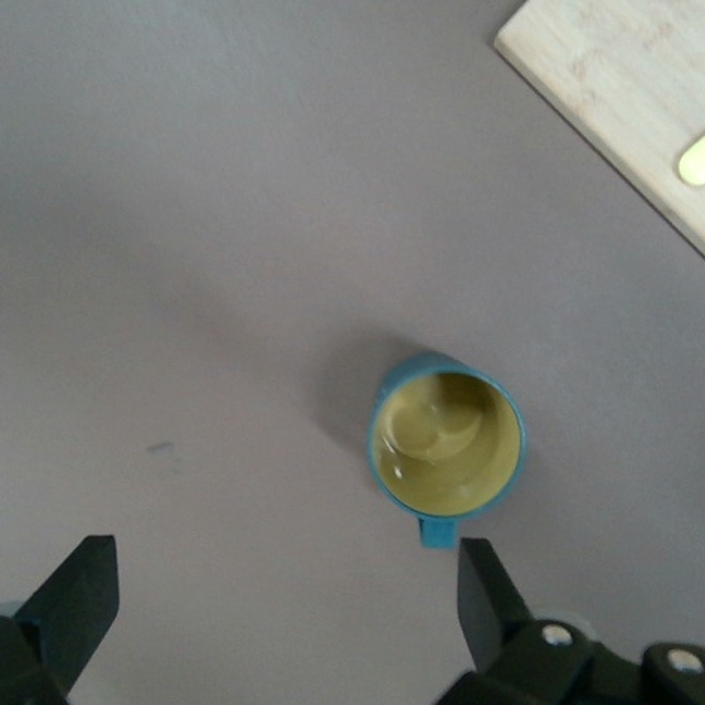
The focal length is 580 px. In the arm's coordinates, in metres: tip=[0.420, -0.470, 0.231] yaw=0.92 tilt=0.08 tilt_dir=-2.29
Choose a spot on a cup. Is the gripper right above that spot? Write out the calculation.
Cup: pixel (447, 442)
Where the gripper would land: (338, 413)
Gap right in the picture ≈ 0.074 m
Gap up in the picture ≈ -0.019 m
Picture right, in the arm's axes = (cos(yaw), sin(yaw)) = (cos(0.92), sin(0.92)) = (0.606, 0.796)
Picture up, in the arm's axes = (-sin(yaw), cos(yaw)) = (-0.796, 0.606)
Move = gap right * picture right + gap up * picture up = 0.074 * (0.606, 0.796) + (-0.019) * (-0.796, 0.606) = (0.060, 0.047) m
New position = tip + move = (0.420, -0.470) + (0.060, 0.047) = (0.480, -0.423) m
Length of the move = sqrt(0.060^2 + 0.047^2) = 0.076 m
Lined up (within 0.02 m)? 0.076 >= 0.02, so no
